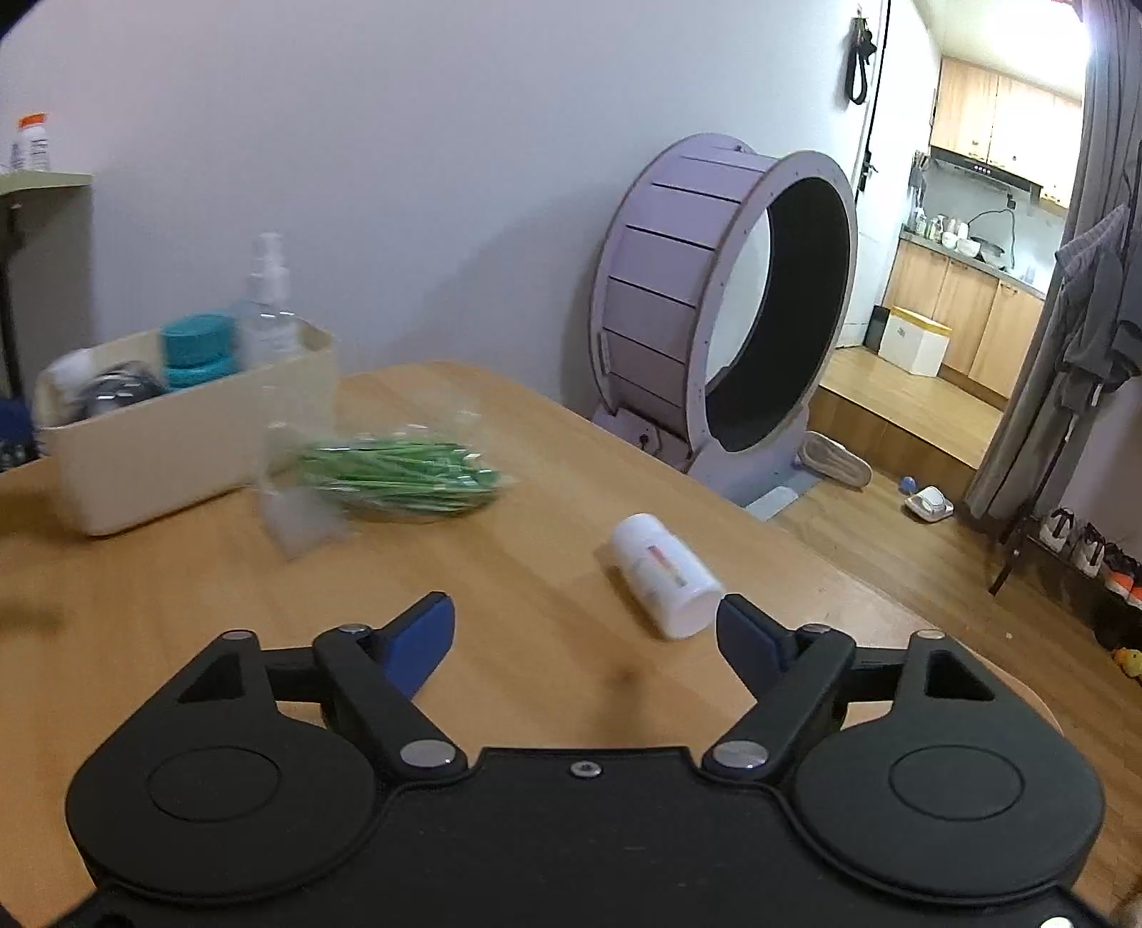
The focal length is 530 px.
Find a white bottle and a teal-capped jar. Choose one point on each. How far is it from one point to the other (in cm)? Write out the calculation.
White bottle: pixel (663, 575), depth ≈ 22.8 cm
Teal-capped jar: pixel (199, 349), depth ≈ 22.7 cm
Gap in the image plane ≈ 26.6 cm
Depth gap = 22.8 - 22.7 = 0.1 cm
Straight-line distance = sqrt(gap in the image plane^2 + depth gap^2) = sqrt(26.6^2 + 0.1^2) = 26.6 cm
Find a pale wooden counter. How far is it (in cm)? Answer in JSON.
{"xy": [178, 607], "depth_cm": 18.7}
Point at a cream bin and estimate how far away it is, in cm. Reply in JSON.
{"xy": [185, 443], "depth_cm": 22.4}
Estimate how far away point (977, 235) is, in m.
2.57
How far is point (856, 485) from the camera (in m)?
1.56
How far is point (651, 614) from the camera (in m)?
0.23
